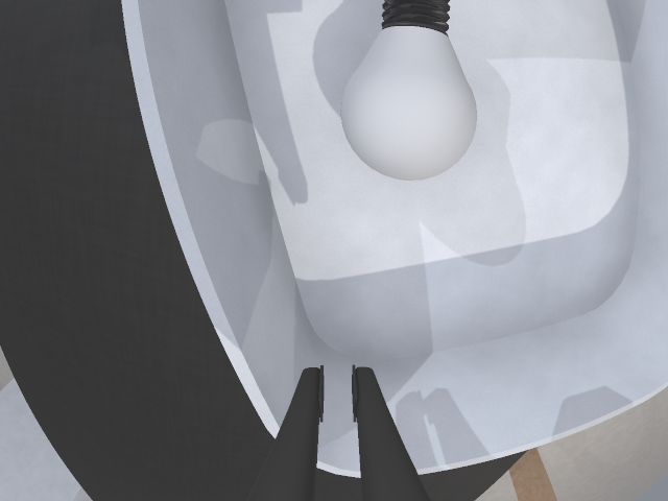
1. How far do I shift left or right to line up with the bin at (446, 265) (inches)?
Right by 2.2 inches
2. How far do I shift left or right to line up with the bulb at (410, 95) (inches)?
Right by 0.8 inches
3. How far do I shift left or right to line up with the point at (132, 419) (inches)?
Left by 7.8 inches
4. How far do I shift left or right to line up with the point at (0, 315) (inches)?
Left by 14.7 inches
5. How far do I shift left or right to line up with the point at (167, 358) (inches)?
Left by 4.8 inches
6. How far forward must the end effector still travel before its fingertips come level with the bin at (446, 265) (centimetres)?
Around 6.3 centimetres
